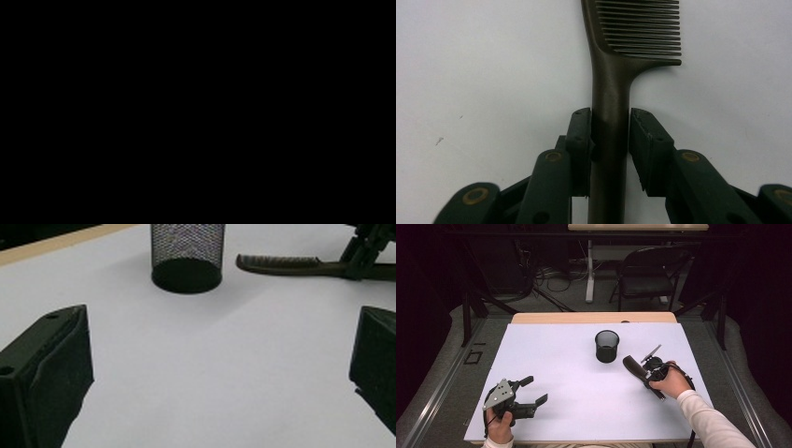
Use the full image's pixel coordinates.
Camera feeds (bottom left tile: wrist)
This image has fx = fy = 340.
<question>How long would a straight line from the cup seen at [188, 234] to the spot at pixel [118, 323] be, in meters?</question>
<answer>Somewhere around 0.112m.</answer>
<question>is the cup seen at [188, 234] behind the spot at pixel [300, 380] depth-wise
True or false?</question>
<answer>True</answer>
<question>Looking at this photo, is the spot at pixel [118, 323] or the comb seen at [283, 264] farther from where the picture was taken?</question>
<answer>The comb seen at [283, 264] is more distant.</answer>
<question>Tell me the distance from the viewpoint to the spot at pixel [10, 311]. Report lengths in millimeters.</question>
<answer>337mm from the camera.</answer>
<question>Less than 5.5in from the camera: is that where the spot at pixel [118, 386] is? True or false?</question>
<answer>False</answer>
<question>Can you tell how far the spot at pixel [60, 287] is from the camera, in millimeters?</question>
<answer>Estimated at 380mm.</answer>
